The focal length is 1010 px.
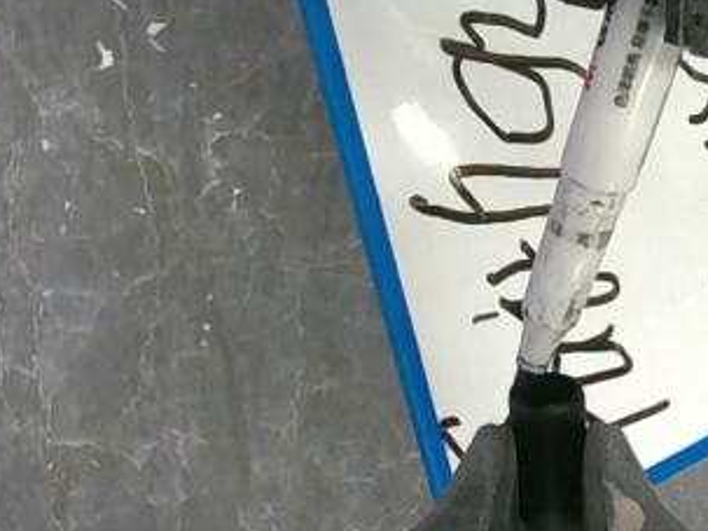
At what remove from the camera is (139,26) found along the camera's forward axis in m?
0.44

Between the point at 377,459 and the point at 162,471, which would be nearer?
the point at 377,459

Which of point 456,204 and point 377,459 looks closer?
point 456,204

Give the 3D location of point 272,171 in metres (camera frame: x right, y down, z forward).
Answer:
(-0.032, -0.038, 0.436)

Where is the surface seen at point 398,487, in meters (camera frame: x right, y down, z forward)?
(0.020, 0.098, 0.445)

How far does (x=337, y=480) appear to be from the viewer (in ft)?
1.48

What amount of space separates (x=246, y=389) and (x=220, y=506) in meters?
0.06

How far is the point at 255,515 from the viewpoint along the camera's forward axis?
46.6 centimetres

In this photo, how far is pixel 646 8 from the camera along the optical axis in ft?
0.36

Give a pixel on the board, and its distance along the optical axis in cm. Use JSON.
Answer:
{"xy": [354, 141], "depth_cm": 25.7}

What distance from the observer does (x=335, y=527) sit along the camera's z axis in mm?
456

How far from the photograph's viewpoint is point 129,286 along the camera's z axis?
46.2 cm

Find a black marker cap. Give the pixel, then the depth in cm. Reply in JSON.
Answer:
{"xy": [550, 452], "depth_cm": 12.9}

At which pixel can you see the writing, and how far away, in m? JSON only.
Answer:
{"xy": [491, 122], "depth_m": 0.274}

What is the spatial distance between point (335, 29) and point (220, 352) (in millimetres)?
228

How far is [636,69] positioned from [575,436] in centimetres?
4.9

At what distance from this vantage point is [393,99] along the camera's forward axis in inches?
10.30

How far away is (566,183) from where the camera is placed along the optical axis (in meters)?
0.12

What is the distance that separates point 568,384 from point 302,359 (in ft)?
1.03

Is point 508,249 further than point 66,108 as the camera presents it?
No
